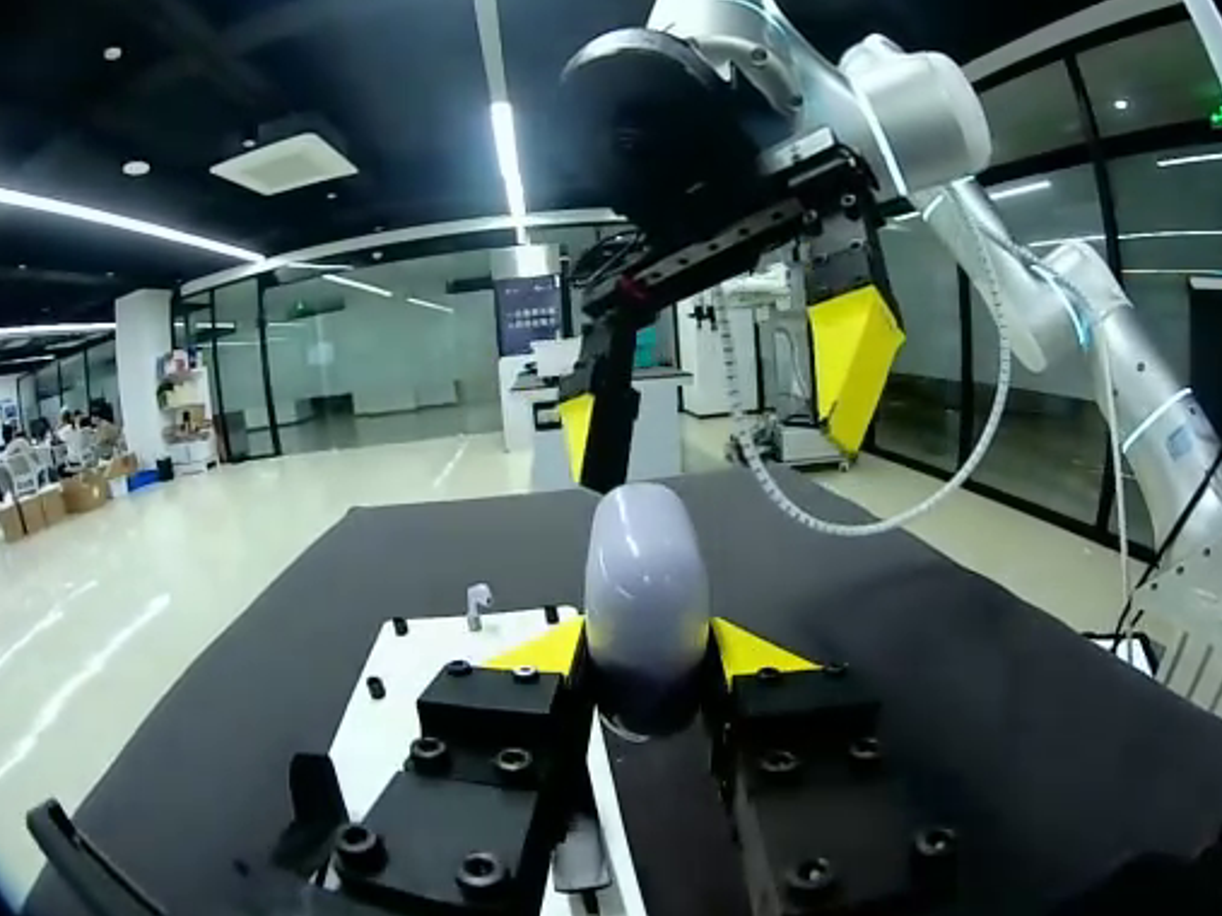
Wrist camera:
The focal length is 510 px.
Question: Planning a pinch grasp: is the pale grey-lilac earbud case narrower than the 1 cm finger gap? Yes or no?
Answer: No

Question: What's the z-distance of the pale grey-lilac earbud case from the camera, in cm?
Answer: About 9.2 cm

Question: Estimate the true distance between the black worktop at (x=972, y=676) and the pale grey-lilac earbud case at (x=642, y=565). [cm]
Answer: About 27.6 cm

